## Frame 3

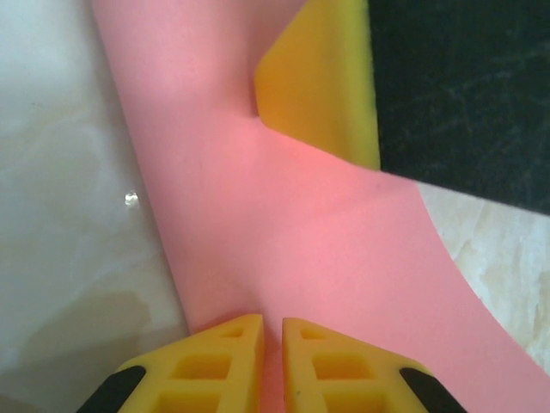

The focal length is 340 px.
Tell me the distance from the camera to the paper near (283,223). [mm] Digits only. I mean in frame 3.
99
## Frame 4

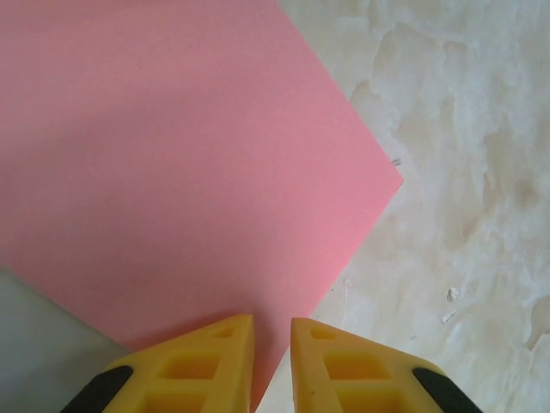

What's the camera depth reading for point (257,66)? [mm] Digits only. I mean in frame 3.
83
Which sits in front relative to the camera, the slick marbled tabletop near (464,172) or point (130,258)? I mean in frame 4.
point (130,258)
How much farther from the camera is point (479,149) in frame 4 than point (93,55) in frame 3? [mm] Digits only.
89
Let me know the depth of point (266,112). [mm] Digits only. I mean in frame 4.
98
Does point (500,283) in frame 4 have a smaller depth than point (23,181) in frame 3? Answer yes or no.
no
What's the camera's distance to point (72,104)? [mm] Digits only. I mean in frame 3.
69
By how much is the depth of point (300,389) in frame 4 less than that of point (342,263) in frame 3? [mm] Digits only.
42
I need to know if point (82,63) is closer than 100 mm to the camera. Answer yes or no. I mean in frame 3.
yes
